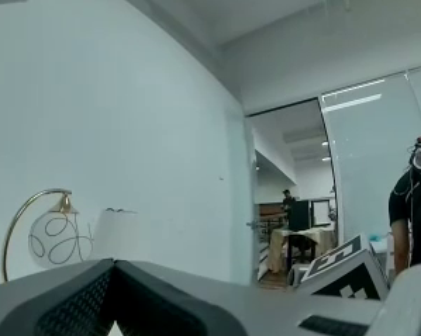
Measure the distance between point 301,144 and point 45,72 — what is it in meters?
3.192

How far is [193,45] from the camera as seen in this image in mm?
2203

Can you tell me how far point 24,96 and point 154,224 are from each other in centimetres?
88.4

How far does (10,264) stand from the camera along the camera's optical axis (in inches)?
17.51

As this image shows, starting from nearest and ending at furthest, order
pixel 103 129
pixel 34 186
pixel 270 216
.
pixel 34 186 < pixel 103 129 < pixel 270 216

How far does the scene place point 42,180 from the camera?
1.895 feet

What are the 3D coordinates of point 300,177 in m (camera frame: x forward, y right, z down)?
(3.487, 1.388, 0.156)

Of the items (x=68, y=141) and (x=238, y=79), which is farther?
(x=238, y=79)

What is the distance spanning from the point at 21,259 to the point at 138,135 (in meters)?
0.795

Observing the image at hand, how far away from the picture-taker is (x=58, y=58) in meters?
0.657

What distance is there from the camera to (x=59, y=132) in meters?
0.651

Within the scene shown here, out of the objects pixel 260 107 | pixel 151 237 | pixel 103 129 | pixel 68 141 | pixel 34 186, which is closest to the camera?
pixel 34 186

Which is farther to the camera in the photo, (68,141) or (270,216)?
(270,216)

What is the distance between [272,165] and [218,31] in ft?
6.579

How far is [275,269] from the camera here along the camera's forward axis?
372.0cm

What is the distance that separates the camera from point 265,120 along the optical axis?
290.5 cm

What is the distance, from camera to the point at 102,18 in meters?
0.907

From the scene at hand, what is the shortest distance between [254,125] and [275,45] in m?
1.056

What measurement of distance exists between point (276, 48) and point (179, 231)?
2518 mm

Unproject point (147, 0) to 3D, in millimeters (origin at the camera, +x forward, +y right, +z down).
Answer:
(1593, -447, -1553)

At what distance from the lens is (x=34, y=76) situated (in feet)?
1.831

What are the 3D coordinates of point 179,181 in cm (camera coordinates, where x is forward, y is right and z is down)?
(136.1, -18.9, 9.0)

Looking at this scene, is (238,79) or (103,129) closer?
(103,129)
